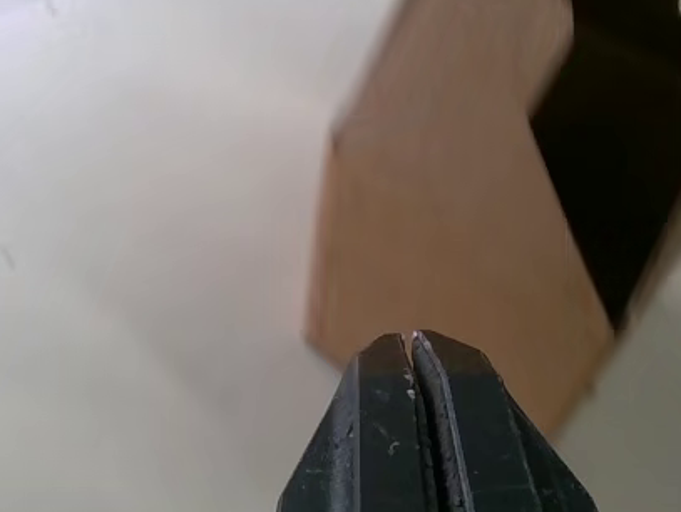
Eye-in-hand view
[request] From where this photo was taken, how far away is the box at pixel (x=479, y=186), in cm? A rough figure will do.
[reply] about 12 cm
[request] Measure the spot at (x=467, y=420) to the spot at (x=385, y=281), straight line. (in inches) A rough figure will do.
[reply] about 3 in
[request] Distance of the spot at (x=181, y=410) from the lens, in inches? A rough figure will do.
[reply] about 6 in
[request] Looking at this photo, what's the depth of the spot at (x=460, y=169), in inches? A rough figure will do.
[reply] about 5 in
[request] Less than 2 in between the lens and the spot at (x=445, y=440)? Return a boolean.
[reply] false
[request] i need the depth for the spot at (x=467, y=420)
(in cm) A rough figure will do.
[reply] about 7 cm
